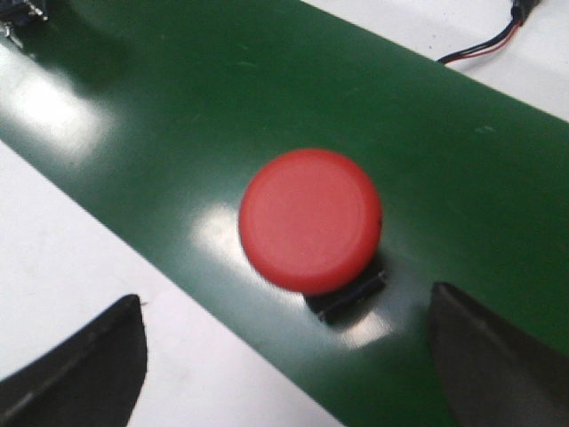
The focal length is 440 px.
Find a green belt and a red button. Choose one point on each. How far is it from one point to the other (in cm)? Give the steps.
Green belt: pixel (179, 116), depth ≈ 21.7 cm
Red button: pixel (310, 220), depth ≈ 11.1 cm
Difference across the image ≈ 7.5 cm
Depth difference = 21.7 − 11.1 = 10.6 cm
Total distance = √(difference across the image² + depth difference²) = √(7.5² + 10.6²) = 13.0 cm
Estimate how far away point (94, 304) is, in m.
0.270
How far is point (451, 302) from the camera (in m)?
0.102
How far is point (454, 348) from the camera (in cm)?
10.2
